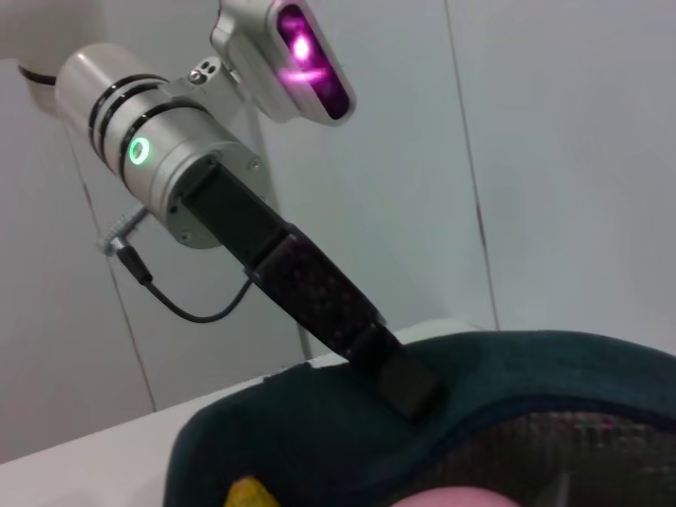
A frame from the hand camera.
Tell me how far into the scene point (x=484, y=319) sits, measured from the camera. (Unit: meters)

0.706 meters

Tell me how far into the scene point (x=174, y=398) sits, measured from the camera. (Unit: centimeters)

152.5 centimeters

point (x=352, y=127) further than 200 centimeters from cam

no

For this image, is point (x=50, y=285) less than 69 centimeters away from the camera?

no

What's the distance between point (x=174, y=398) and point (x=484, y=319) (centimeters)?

102.7 centimeters

